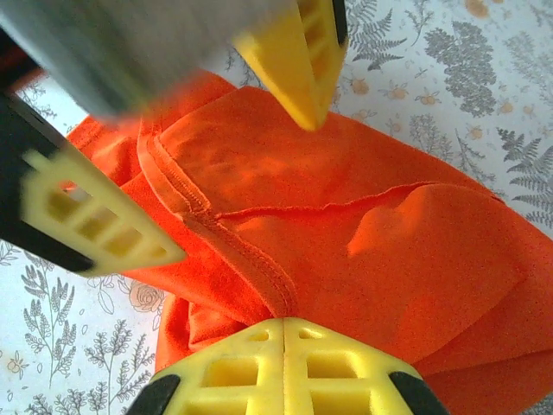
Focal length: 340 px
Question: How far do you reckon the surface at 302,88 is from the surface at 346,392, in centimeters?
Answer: 11.2 centimeters.

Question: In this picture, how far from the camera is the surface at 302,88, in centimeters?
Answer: 13.6 centimeters.

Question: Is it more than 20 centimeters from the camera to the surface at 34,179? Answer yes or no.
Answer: No.

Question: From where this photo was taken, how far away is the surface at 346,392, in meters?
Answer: 0.059 meters.

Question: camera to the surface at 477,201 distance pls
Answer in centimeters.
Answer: 26.5 centimeters.

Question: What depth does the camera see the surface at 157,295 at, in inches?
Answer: 10.5 inches.

